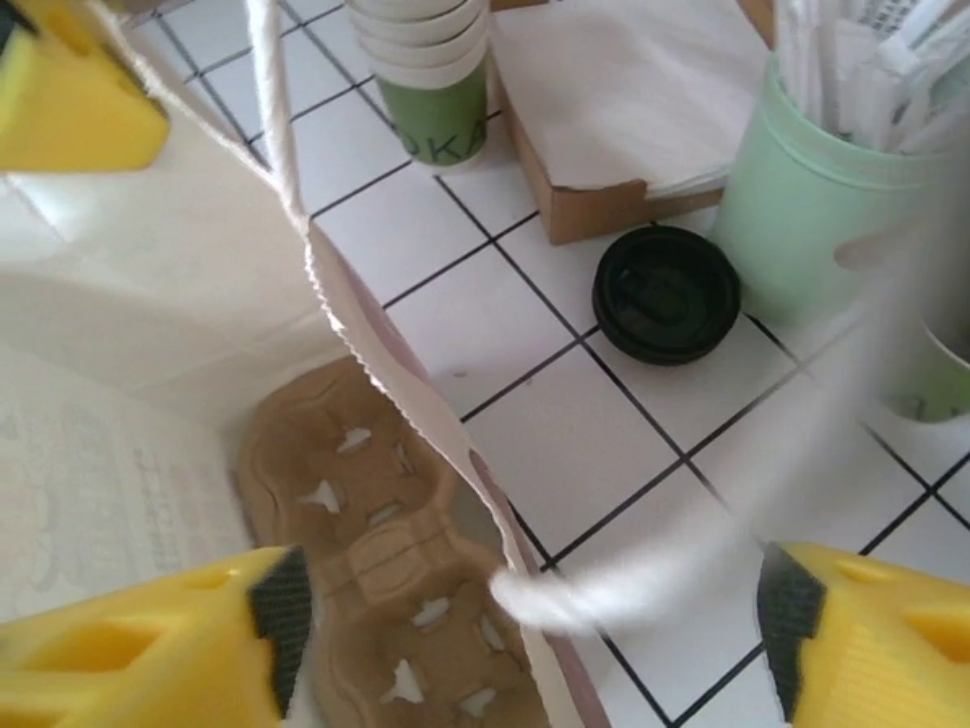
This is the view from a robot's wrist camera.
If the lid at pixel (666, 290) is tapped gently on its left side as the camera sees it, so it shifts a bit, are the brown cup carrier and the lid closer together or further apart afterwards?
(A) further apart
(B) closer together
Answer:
A
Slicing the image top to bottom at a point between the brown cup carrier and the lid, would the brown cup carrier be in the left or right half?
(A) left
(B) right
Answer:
A
